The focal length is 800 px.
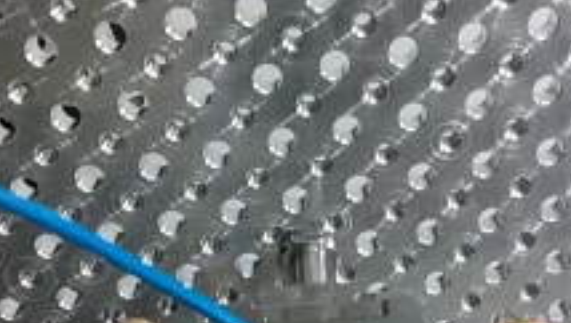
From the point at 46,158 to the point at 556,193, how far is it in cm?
15.5

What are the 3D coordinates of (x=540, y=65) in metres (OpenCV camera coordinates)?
(0.072, -0.027, 0.228)

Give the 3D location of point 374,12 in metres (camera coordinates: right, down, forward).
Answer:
(0.025, -0.041, 0.223)

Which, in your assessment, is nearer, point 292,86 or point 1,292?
point 292,86

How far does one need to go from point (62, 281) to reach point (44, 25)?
0.269 ft

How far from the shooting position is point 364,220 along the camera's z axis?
0.25m

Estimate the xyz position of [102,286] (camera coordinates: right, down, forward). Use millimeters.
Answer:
(-59, 40, 259)

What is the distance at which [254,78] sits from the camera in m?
0.23

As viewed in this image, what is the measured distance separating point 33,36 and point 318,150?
0.279 feet

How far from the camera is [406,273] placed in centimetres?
25.6

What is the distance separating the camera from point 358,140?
0.24 metres

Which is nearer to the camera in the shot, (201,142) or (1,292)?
(201,142)

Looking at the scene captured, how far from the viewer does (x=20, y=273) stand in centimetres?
25.8

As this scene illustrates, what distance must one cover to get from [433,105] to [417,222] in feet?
0.13

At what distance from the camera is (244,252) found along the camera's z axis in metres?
0.25

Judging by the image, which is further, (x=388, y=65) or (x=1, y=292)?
(x=1, y=292)

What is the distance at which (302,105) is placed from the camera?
0.771ft

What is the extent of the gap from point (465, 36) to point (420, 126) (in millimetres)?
29

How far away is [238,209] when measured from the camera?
0.25 metres

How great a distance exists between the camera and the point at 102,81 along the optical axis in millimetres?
233

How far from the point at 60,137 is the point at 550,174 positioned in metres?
0.15
